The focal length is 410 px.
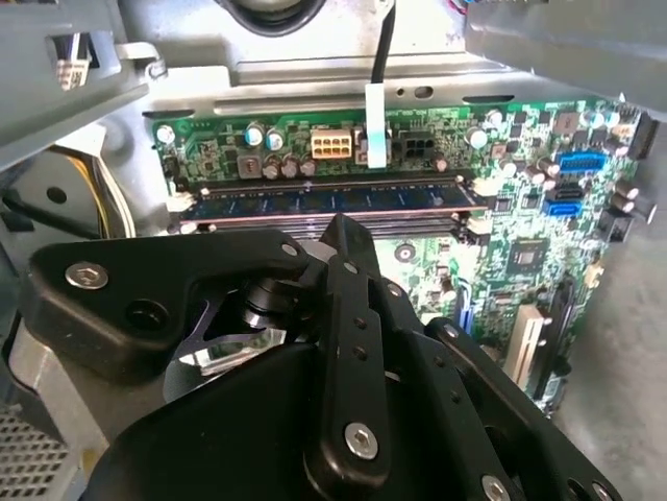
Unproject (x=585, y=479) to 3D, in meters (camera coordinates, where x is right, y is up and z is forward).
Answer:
(0.049, -0.044, 0.079)

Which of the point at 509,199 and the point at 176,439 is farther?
the point at 509,199

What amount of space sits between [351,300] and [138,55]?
14.6 cm

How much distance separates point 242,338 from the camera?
10.7cm

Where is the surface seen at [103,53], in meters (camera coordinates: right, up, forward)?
(-0.100, 0.086, 0.179)

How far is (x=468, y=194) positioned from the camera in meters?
0.189

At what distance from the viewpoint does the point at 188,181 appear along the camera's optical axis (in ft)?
0.670

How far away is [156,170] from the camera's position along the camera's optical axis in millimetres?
216

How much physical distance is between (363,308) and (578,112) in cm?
16.9

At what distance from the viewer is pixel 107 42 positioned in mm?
166

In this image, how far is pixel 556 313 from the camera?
0.252m

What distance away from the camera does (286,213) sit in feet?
0.592

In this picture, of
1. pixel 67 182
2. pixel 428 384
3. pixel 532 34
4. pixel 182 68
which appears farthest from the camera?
pixel 67 182

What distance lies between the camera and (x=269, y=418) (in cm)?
6.8

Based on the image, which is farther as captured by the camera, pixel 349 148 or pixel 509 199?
pixel 509 199

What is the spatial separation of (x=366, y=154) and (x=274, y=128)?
4.5 cm

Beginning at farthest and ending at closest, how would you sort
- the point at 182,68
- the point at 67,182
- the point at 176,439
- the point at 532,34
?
the point at 67,182 → the point at 182,68 → the point at 532,34 → the point at 176,439

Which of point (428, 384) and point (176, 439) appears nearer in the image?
point (176, 439)

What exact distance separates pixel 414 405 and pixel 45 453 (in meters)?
0.145

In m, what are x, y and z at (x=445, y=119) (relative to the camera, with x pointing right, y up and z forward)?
(0.054, 0.062, 0.197)

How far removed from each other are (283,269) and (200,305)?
2.3cm

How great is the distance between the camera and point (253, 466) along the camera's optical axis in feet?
0.194
